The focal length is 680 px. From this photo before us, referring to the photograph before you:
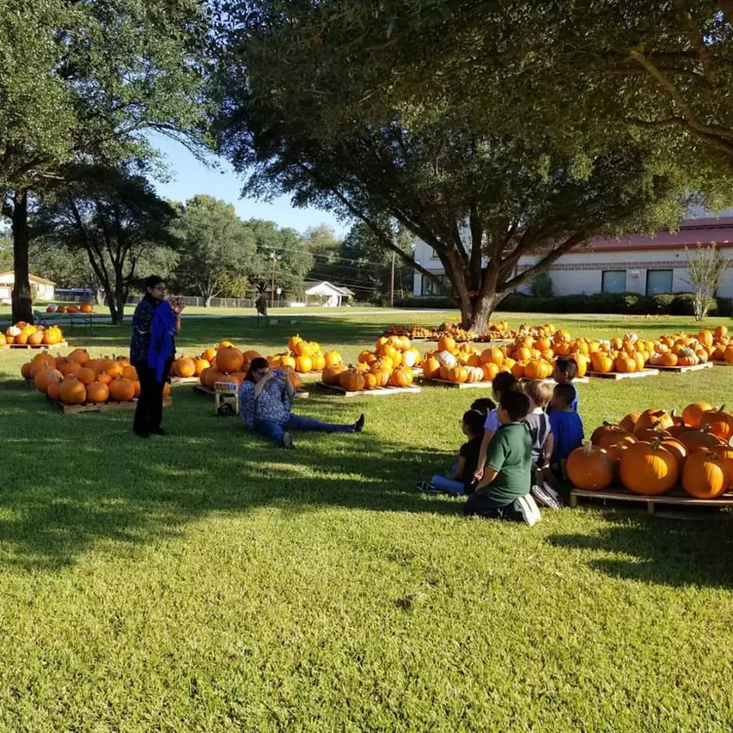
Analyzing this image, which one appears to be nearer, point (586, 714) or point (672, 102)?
point (586, 714)

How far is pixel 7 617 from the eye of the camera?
347 centimetres

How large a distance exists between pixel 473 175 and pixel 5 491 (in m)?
14.4

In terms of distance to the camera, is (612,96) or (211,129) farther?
(211,129)

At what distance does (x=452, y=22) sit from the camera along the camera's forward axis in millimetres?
5449

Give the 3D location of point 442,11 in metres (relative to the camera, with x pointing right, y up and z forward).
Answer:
(0.45, 2.09, 4.02)

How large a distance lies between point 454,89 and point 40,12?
445 inches

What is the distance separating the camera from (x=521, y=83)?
6629 millimetres

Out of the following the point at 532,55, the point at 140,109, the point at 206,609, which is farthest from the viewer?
the point at 140,109

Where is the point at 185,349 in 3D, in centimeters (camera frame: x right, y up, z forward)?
(-461, 43, 1730)

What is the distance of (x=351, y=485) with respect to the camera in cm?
578

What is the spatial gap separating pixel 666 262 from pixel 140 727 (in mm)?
42604

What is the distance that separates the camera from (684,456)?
17.4 ft

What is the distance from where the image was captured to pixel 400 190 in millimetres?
18719

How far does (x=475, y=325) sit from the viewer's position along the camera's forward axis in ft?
70.1

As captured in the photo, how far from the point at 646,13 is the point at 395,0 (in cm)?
294

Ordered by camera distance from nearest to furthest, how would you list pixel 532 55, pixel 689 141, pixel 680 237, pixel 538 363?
1. pixel 532 55
2. pixel 689 141
3. pixel 538 363
4. pixel 680 237

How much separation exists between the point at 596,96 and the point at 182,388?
23.8 feet

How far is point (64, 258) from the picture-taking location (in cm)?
7881

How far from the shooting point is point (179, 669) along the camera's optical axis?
3.04m

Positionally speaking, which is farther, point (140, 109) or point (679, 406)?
point (140, 109)

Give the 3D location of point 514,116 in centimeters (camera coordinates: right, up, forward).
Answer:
(158, 268, 730)

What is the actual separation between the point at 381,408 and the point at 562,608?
582 centimetres
